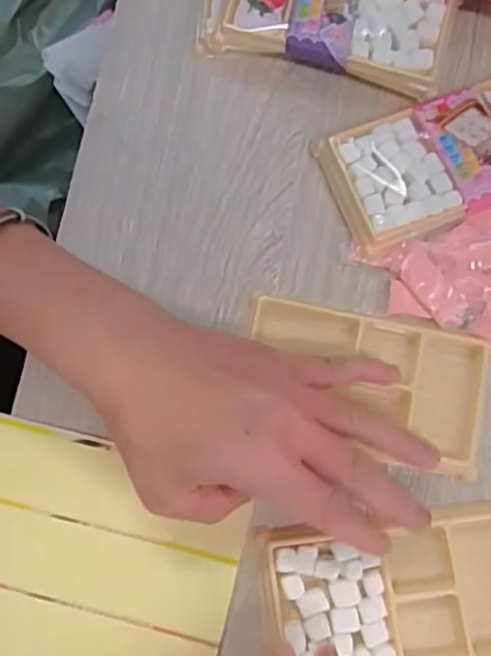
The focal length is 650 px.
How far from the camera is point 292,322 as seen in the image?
36.0cm

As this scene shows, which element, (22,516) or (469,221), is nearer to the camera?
(22,516)

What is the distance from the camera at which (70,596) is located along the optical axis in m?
0.327

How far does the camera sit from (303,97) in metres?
0.402

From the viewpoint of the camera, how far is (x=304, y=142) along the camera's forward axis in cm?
39.3

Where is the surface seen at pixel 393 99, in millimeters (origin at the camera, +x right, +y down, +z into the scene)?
(90, -138, 398)

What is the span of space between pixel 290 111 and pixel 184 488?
0.777ft

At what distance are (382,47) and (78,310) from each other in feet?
0.790

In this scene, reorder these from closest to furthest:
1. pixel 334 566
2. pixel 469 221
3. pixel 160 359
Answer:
pixel 160 359, pixel 334 566, pixel 469 221

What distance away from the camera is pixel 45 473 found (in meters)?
0.342

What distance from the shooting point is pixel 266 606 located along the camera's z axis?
1.056ft

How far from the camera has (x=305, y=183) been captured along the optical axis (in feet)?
1.269

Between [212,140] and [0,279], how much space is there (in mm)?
169

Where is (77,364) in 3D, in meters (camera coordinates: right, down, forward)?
(-0.073, 0.016, 0.280)

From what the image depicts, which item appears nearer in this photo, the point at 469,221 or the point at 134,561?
the point at 134,561

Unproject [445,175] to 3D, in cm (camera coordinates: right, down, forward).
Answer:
(11.3, -8.6, 36.9)

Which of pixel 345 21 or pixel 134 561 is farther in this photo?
pixel 345 21

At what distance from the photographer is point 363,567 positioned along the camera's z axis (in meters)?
0.322

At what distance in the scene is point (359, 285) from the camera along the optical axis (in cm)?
37.0

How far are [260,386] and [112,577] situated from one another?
0.442ft

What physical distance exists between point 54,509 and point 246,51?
11.40 inches

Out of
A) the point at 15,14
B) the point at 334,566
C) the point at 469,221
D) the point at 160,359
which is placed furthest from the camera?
the point at 15,14

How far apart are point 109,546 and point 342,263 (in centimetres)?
19.9
